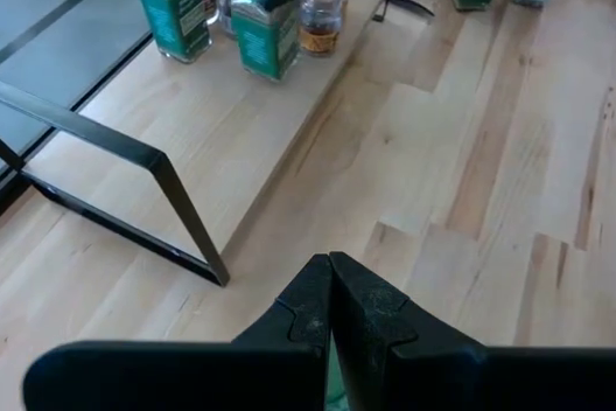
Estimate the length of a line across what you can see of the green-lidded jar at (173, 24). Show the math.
Actual size: about 5.2 cm
Edges: (151, 29), (205, 18)
Size in pixels = sqrt((205 - 151)^2 + (29 - 18)^2) = 55 px
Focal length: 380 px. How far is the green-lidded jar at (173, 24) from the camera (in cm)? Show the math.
Distance = focal length * actual size / size in pixels = 380 * 5.2 / 55 = 35.9 cm
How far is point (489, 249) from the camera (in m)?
0.331
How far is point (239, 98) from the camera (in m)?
0.361
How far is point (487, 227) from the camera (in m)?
0.342
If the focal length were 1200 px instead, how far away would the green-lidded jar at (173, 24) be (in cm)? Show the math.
Distance = focal length * actual size / size in pixels = 1200 * 5.2 / 55 = 113.5 cm
